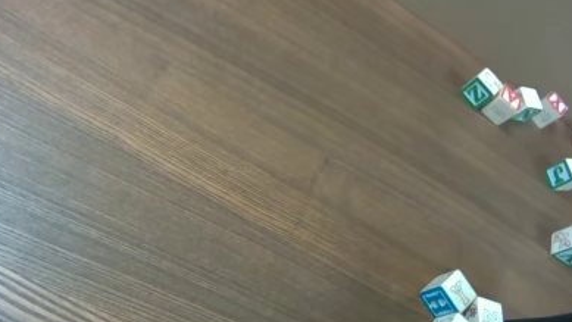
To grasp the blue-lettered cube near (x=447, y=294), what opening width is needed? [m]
about 0.040 m

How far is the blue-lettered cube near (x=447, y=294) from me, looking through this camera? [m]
about 0.404 m

